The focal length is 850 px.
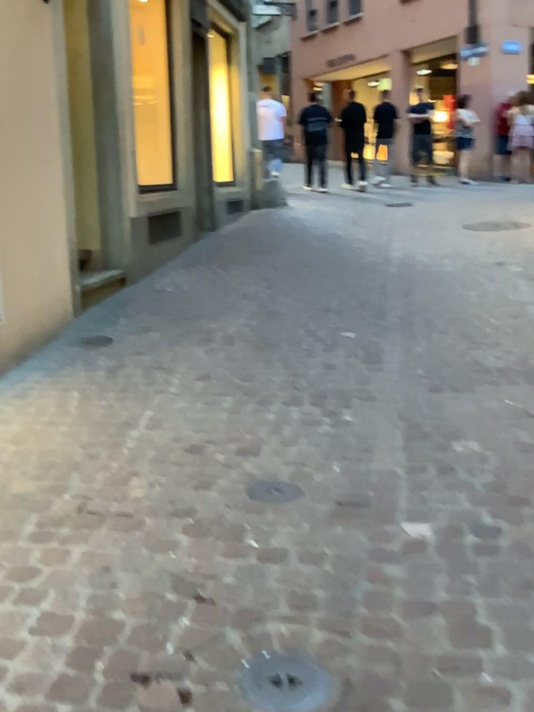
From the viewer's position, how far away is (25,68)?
14.8 feet

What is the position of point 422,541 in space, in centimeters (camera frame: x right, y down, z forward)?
(46, 54, 256)

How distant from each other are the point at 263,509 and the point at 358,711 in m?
1.00

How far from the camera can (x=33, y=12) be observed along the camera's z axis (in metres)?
4.57

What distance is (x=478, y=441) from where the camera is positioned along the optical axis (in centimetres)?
329

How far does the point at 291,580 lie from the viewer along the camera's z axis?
236cm

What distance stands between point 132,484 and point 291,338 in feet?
6.86

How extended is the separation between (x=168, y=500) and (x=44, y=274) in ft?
7.73

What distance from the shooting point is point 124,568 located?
2419 millimetres

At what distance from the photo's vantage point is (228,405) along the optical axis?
380 centimetres

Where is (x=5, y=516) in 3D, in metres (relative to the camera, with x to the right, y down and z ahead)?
(-0.84, 0.51, 2.74)

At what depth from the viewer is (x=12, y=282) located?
4467mm

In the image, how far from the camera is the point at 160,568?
7.93ft

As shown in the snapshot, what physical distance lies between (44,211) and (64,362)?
2.96 ft

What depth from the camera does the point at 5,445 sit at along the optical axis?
3.37 m

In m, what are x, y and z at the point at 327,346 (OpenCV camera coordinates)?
(0.33, -0.06, 4.71)

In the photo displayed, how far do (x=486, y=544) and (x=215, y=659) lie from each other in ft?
3.00

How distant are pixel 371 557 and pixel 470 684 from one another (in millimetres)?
607
